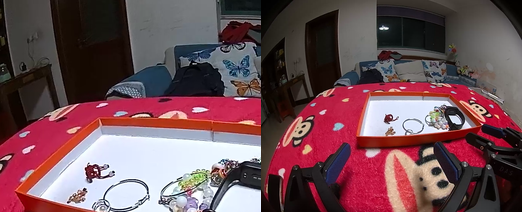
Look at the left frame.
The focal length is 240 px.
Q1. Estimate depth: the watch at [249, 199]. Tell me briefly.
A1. Around 18.7 cm.

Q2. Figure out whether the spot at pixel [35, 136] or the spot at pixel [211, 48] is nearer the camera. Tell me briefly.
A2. The closer one is the spot at pixel [35, 136].

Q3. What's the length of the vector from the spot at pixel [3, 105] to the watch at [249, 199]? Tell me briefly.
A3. Close to 229.2 cm.

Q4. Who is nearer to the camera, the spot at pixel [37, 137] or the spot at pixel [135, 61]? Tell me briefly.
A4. The spot at pixel [37, 137] is nearer the lens.

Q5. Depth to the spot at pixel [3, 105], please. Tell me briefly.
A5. Close to 204.6 cm.

